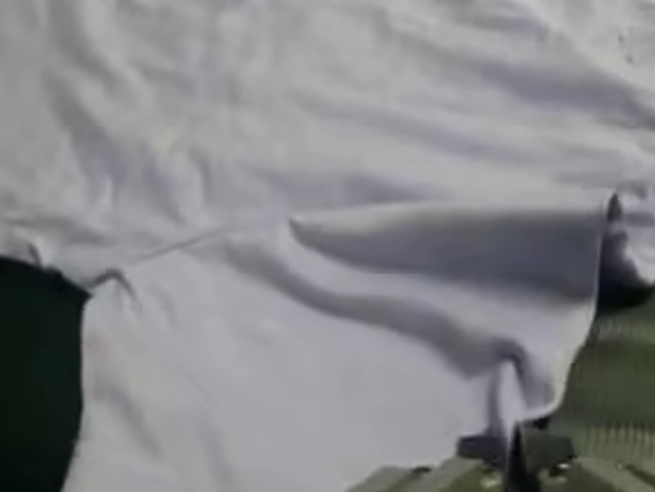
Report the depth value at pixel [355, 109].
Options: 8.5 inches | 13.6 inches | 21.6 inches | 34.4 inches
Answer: 13.6 inches
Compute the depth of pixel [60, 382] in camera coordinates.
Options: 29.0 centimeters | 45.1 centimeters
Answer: 29.0 centimeters
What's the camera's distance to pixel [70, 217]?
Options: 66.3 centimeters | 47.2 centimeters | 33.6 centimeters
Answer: 33.6 centimeters
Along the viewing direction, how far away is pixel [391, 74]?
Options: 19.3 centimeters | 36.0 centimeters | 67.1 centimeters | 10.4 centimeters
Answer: 36.0 centimeters
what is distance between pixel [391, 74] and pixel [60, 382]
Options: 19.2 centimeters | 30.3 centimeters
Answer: 19.2 centimeters
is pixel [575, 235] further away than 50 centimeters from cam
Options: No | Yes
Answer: No
